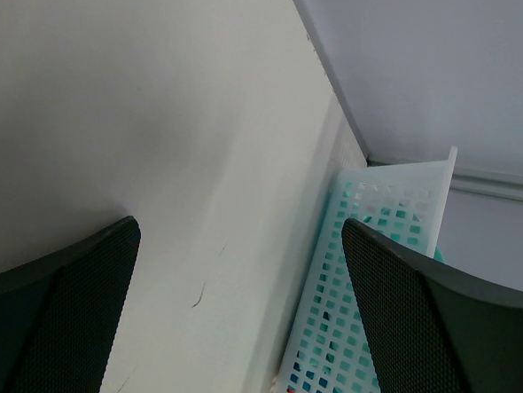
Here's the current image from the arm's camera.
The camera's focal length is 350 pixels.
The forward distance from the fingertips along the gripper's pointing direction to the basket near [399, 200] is 10.1 cm.
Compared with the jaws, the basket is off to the right.
